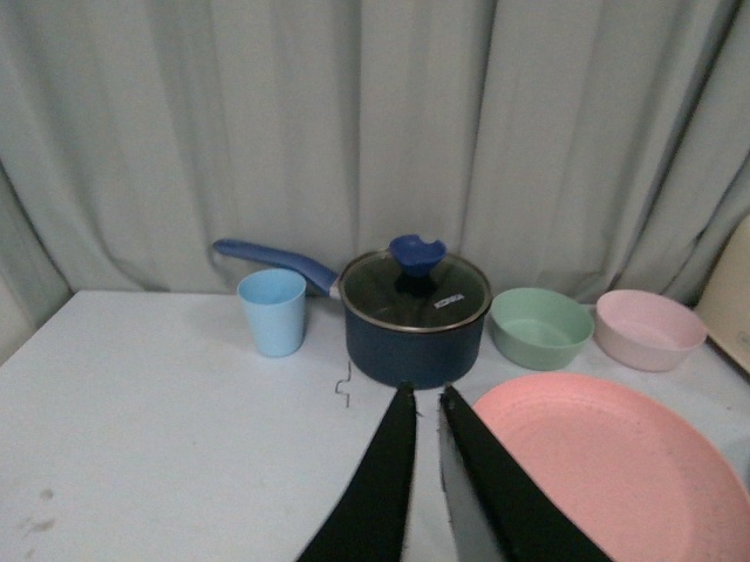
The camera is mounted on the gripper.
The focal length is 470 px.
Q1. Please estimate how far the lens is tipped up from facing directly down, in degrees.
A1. 57 degrees

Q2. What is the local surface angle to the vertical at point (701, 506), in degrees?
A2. 56 degrees

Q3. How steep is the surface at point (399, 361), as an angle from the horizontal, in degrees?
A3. 85 degrees

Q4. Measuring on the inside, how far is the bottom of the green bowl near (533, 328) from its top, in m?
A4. 0.04m

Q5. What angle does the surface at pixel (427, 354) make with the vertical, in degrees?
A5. 4 degrees

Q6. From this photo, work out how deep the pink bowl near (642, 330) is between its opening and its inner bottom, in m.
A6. 0.04m

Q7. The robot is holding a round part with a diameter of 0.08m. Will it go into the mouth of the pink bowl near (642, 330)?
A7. yes

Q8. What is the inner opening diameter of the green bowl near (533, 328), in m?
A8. 0.11m

